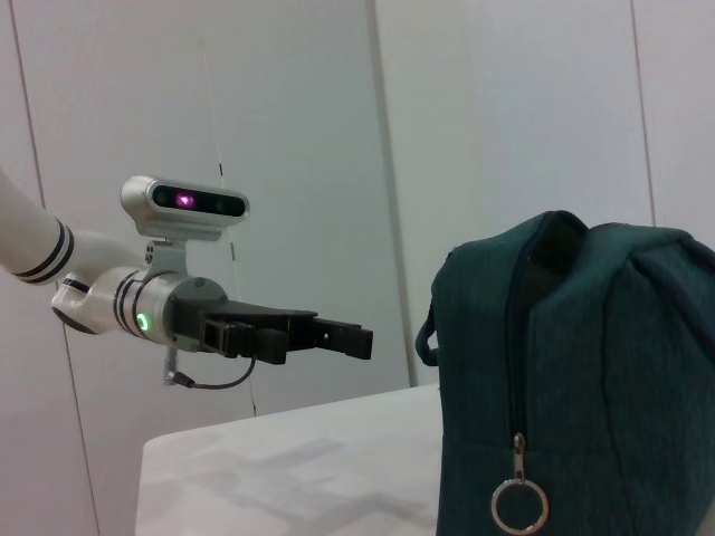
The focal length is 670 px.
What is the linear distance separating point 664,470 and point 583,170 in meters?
0.589

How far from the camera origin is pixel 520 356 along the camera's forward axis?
0.337m

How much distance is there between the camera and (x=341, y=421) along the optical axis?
0.764m

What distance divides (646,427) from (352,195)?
1.244m

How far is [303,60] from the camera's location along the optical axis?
1516 millimetres

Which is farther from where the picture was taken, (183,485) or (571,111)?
(571,111)

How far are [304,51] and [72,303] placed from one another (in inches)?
42.83

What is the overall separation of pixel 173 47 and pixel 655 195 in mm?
1102

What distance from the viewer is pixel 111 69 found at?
4.765 ft

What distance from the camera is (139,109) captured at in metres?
1.470

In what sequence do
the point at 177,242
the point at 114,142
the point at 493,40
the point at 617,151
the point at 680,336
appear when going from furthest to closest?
1. the point at 114,142
2. the point at 493,40
3. the point at 617,151
4. the point at 177,242
5. the point at 680,336

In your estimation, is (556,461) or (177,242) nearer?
(556,461)

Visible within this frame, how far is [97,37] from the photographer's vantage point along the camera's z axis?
1.442m

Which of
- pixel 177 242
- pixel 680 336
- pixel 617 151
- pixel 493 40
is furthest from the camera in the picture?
pixel 493 40

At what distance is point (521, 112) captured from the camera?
3.204ft

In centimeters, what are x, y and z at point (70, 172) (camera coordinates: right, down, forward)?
(-62.7, -20.9, 145.6)

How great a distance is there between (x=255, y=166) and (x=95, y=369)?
572mm

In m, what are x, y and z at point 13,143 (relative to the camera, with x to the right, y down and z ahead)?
(-0.737, -0.267, 1.435)

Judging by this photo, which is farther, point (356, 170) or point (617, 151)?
point (356, 170)

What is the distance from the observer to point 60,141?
4.743ft

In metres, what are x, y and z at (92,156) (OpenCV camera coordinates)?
(-0.584, -0.243, 1.461)

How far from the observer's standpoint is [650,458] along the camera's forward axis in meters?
0.332

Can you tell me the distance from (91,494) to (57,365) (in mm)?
304
